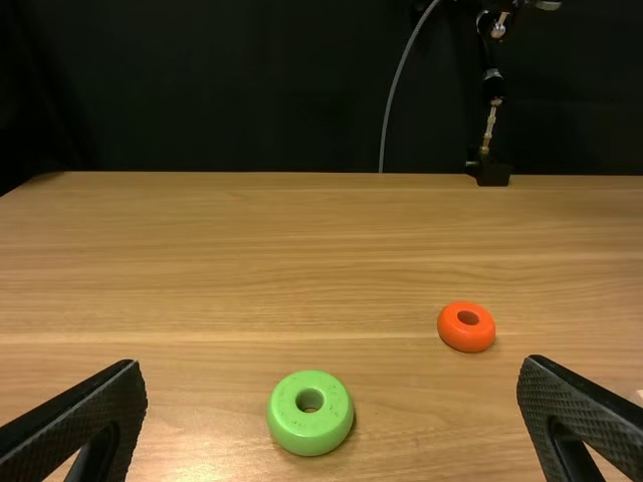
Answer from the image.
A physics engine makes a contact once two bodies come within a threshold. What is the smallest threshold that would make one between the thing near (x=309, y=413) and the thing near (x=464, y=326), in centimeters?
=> 9.7
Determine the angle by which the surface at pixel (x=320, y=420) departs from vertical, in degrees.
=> 87
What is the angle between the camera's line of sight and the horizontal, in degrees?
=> 31
